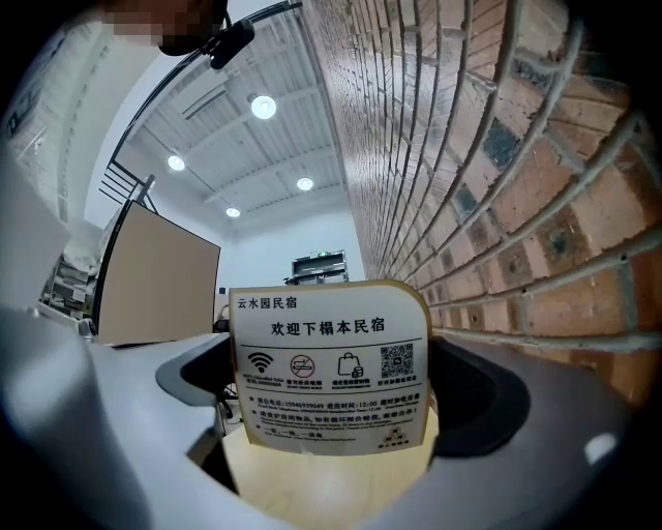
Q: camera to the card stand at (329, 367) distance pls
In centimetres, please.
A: Around 7.1 cm.
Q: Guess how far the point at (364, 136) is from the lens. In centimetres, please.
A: Around 70.3 cm.
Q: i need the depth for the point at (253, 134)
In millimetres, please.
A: Around 3371 mm.
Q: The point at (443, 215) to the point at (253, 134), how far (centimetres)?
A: Around 520.4 cm.
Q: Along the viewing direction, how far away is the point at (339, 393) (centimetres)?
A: Around 6.7 cm.
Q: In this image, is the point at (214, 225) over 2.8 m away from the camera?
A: Yes.
